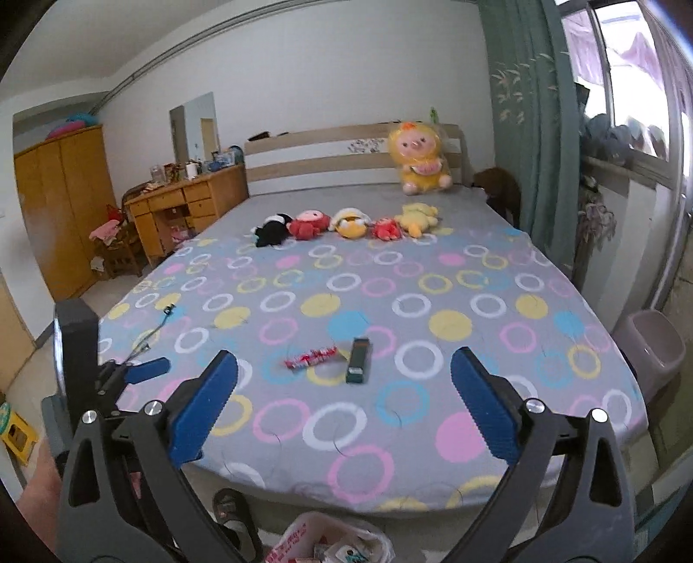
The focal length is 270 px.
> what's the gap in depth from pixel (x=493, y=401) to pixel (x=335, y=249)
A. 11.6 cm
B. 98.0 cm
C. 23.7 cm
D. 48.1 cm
B.
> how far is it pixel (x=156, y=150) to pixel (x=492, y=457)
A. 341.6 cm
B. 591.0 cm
A.
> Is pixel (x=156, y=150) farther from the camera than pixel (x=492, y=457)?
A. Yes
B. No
A.
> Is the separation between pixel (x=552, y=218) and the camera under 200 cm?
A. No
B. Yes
B.
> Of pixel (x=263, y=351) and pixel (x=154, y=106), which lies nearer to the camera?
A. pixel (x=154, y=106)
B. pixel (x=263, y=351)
B.
